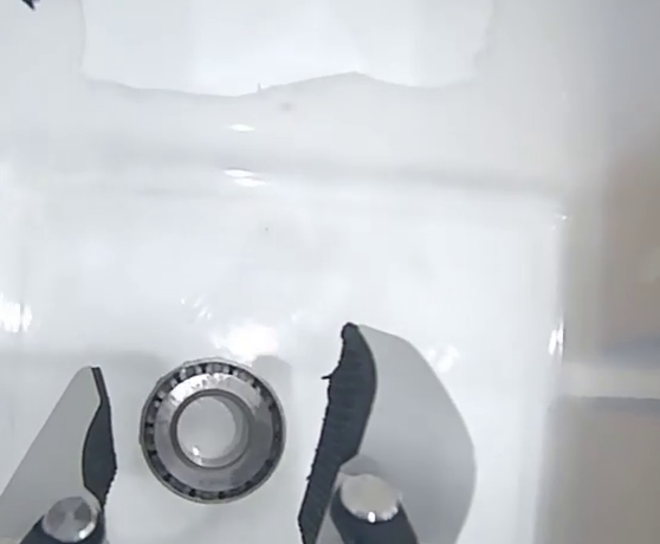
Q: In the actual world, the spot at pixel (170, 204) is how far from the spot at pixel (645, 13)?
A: about 4.4 in
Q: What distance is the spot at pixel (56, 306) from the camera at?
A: about 5.8 in
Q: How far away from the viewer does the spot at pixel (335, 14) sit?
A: about 4.3 in
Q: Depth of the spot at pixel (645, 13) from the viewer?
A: about 4.4 in
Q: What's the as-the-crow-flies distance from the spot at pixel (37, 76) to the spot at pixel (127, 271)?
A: about 2.1 in
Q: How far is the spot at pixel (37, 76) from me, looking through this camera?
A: about 4.9 in
